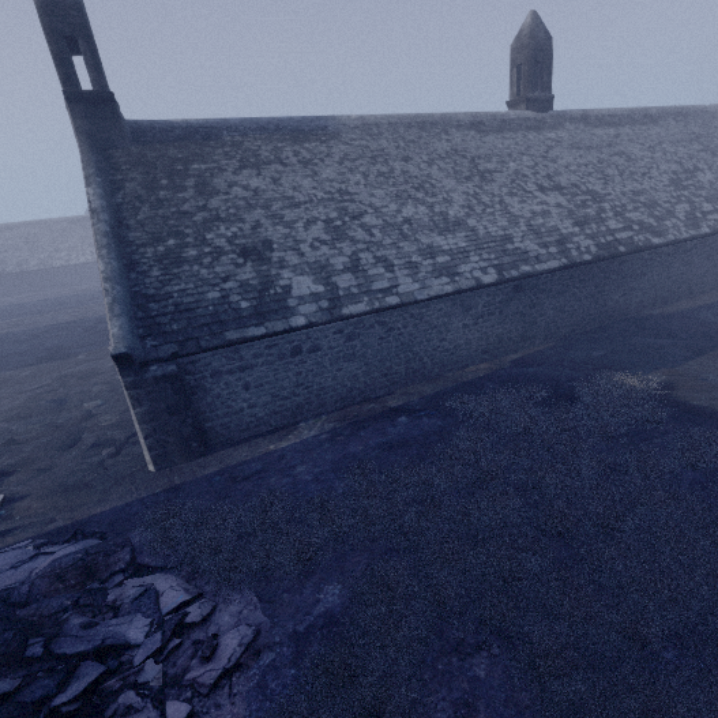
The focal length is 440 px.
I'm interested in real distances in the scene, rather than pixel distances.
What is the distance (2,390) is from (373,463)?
62.7 ft

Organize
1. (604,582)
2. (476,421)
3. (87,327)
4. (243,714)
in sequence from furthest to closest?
1. (87,327)
2. (476,421)
3. (604,582)
4. (243,714)

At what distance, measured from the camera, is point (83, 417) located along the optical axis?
52.2ft

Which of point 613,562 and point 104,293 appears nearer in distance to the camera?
point 613,562

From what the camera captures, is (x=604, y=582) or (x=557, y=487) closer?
(x=604, y=582)

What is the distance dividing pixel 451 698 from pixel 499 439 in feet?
20.9

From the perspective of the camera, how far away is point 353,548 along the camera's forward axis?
7.81 meters

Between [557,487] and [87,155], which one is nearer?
[557,487]

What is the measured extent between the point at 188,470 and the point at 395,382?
6.66 meters

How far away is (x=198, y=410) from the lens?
11952 mm

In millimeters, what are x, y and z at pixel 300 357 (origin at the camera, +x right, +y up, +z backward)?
(-1658, 7, -12769)

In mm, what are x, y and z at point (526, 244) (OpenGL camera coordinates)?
(6276, 4229, -16120)

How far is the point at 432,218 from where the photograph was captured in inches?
622

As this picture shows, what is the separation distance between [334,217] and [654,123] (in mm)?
21411

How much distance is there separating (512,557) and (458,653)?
5.23 feet

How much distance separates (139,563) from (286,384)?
5.94 metres

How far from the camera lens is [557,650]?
207 inches

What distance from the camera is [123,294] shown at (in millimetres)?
11640

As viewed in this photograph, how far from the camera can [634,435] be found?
9889 millimetres

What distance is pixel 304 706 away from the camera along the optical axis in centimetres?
505

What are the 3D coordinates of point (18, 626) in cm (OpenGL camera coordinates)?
(-500, -395, -655)

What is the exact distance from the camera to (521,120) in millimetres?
21098

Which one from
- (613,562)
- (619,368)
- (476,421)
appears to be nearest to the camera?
(613,562)
